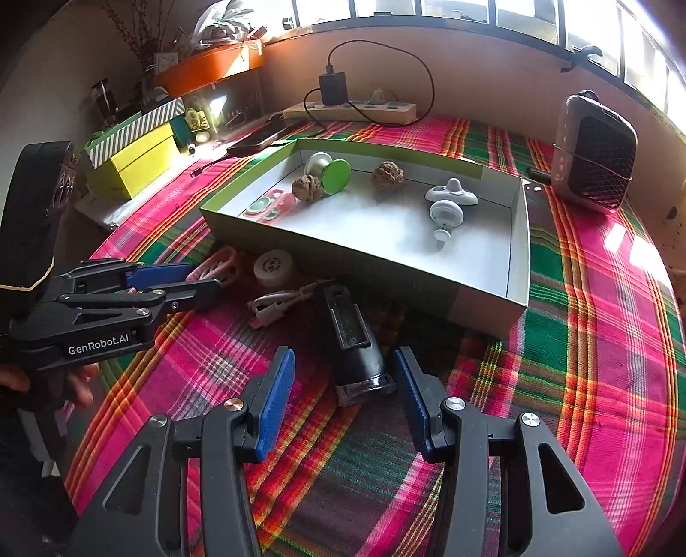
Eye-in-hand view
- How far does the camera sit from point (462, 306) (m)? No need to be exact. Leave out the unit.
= 0.13
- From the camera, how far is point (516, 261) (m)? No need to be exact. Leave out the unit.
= 0.15
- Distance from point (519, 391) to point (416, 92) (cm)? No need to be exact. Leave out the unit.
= 54
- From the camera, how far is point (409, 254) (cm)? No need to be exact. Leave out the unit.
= 18
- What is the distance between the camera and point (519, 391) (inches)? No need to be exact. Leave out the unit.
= 4
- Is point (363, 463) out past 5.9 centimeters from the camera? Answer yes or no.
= yes
